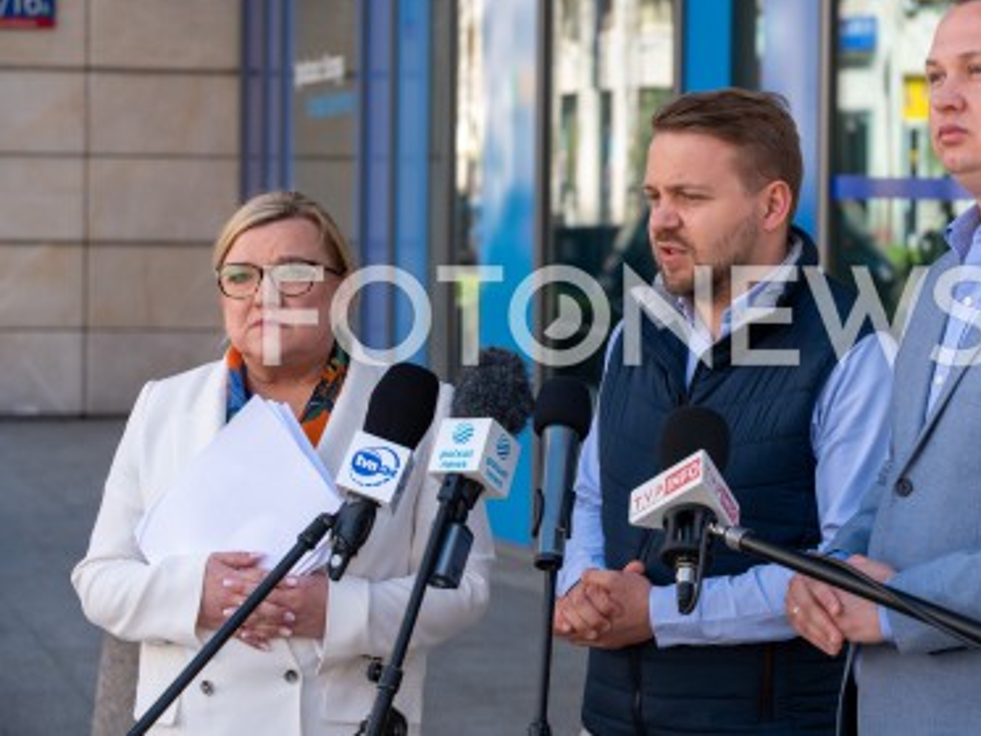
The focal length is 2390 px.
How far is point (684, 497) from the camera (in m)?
2.857
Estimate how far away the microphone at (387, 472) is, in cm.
327.5
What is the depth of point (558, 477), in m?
3.391
